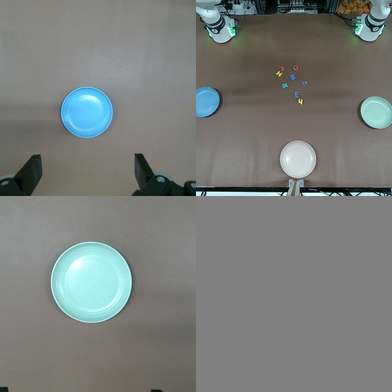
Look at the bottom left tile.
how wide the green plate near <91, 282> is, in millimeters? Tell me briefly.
The green plate near <91, 282> measures 202 millimeters across.
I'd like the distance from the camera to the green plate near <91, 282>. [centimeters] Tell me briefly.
From where the picture was taken, the green plate near <91, 282> is about 61.2 centimeters away.
